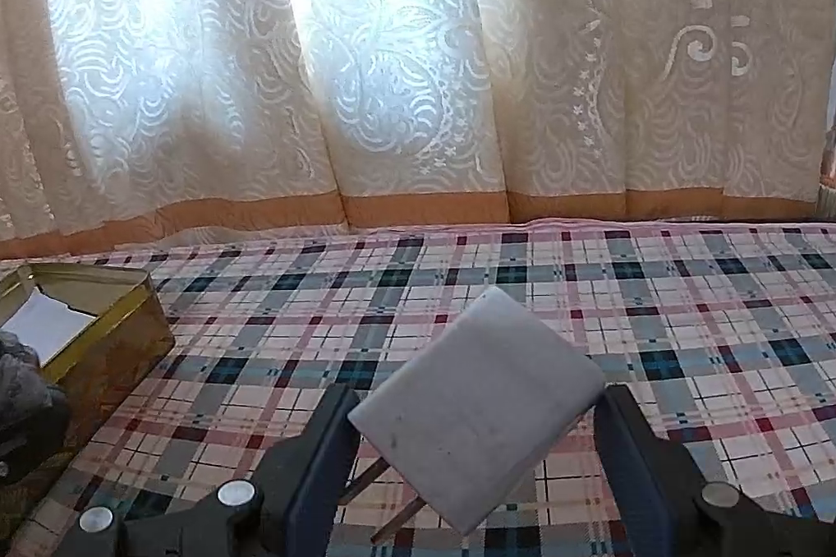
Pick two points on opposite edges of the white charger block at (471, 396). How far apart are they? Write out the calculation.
Physical span: about 3.5 cm
Edges: (422, 349), (539, 460)
Span in the image = sqrt((539 - 422)^2 + (460 - 349)^2) = 161 px
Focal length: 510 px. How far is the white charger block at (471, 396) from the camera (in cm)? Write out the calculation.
Distance from the camera = focal length * physical span / span in the image = 510 * 3.5 / 161 = 11.1 cm
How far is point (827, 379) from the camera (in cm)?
22.5
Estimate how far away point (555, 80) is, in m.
0.376
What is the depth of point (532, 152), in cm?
40.8
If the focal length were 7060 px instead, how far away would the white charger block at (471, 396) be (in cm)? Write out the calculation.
Distance from the camera = focal length * physical span / span in the image = 7060 * 3.5 / 161 = 153.5 cm
